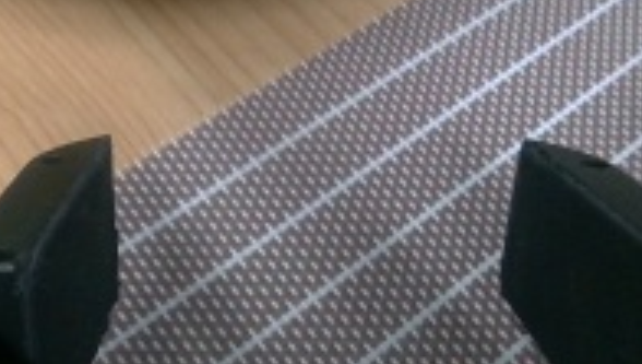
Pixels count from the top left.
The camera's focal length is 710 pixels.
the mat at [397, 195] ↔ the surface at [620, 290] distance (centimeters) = 5.8
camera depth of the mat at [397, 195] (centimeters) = 12.8
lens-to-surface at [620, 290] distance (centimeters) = 7.3
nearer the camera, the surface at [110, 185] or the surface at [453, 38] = surface at [110, 185]
